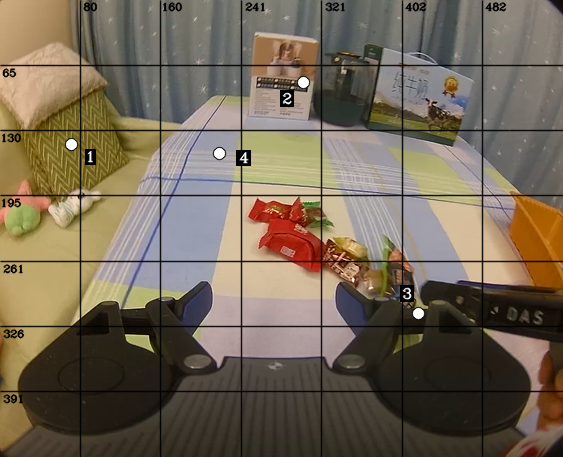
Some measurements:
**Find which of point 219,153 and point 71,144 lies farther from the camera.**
Point 71,144.

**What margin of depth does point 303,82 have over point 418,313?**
16.4 in.

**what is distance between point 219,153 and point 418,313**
15.0 in.

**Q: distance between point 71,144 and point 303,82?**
33.5 in.

